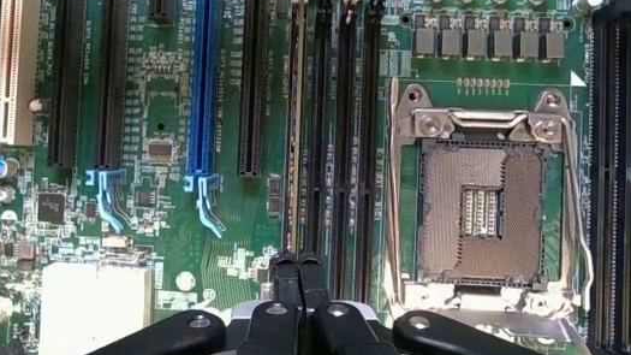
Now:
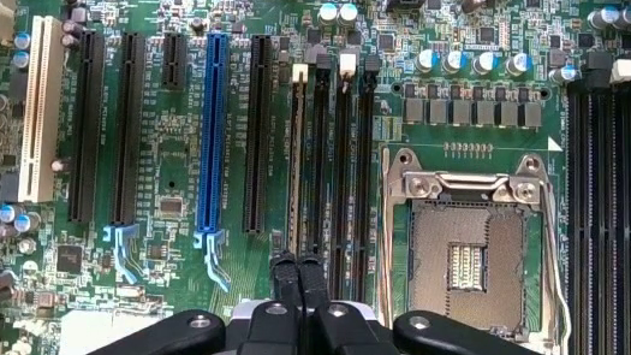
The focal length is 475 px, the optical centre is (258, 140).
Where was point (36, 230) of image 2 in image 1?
[15, 177]
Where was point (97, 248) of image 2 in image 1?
[81, 196]
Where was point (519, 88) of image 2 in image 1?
[540, 18]
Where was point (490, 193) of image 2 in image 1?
[508, 131]
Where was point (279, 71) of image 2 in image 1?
[277, 2]
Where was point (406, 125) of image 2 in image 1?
[416, 59]
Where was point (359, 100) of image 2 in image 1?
[365, 32]
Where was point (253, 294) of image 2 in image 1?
[249, 243]
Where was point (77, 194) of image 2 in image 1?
[57, 136]
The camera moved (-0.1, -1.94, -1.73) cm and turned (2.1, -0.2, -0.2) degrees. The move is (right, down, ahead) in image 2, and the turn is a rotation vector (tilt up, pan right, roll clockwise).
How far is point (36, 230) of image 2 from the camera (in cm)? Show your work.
In image 1: (15, 177)
Lens distortion: small
Without the rotation = (15, 177) rotated by (-2.1, 0.2, 0.2) degrees = (16, 194)
Shift in y = 194 − 230 = -36 px
Pixels from centre = 194 − 140 = 54 px
Depth = (focal length × move down − pixels from centre × move ahead) ÷ shift = (475 × (-1.94) − 54 × (-1.73)) ÷ (-36) = (-921.5 − (-93.42)) ÷ (-36) = -828.08 ÷ (-36) = 23.0 cm
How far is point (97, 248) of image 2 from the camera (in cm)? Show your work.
In image 1: (81, 196)
Lens distortion: small
Without the rotation = (81, 196) rotated by (-2.1, 0.2, 0.2) degrees = (82, 213)
Shift in y = 213 − 248 = -35 px
Pixels from centre = 213 − 140 = 73 px
Depth = (focal length × move down − pixels from centre × move ahead) ÷ shift = (475 × (-1.94) − 73 × (-1.73)) ÷ (-35) = (-921.5 − (-126.29)) ÷ (-35) = -795.21 ÷ (-35) = 22.7 cm
